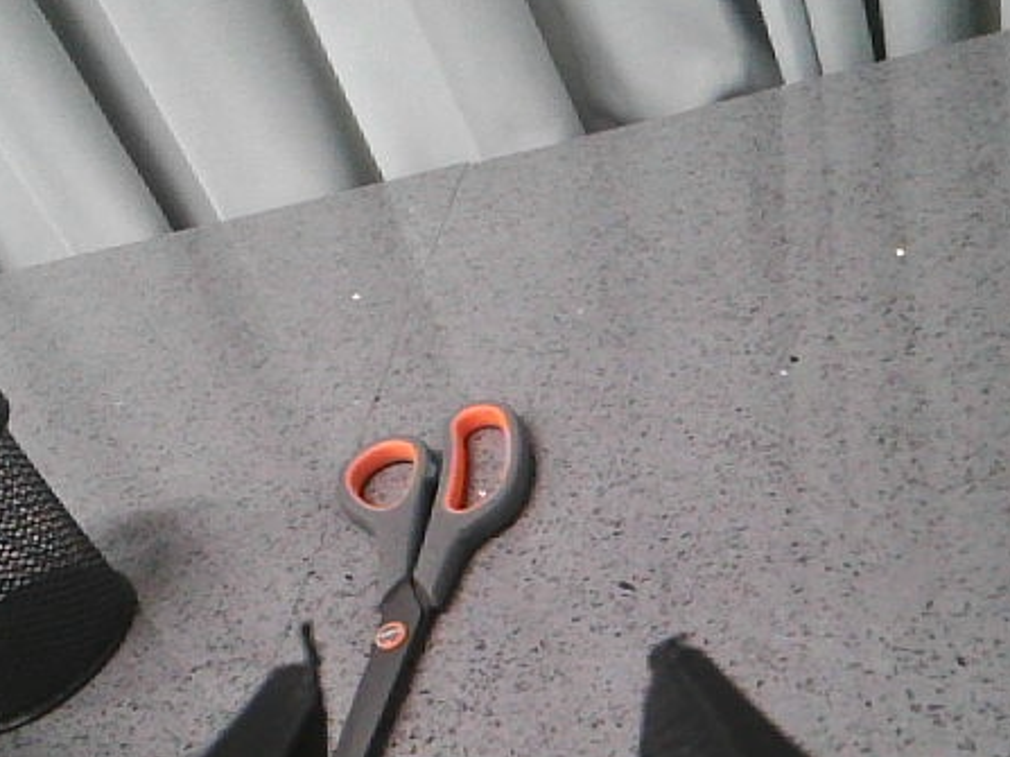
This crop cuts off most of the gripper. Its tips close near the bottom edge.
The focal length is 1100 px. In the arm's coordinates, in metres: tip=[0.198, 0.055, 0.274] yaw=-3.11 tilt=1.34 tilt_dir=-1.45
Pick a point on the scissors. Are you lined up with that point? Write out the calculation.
Scissors: at (428, 532)
Where the gripper would land, going straight down: below the image
Error right in the image ≈ -0.074 m
Error up in the image ≈ 0.224 m
Image right, in the arm's axes = (cos(yaw), sin(yaw)) = (cos(-3.11), sin(-3.11)) = (-1.000, -0.032)
Image up, in the arm's axes = (-sin(yaw), cos(yaw)) = (0.032, -1.000)
Move = error right · image right + error up · image up = -0.074 · (-1.000, -0.032) + 0.224 · (0.032, -1.000) = (0.081, -0.222) m
Target = tip + move = (0.198, 0.055) + (0.081, -0.222) = (0.279, -0.167) m
Length of the move = √(0.081² + (-0.222)²) = 0.236 m
Lined up (within 0.02 m)? 0.236 ≥ 0.02, so no
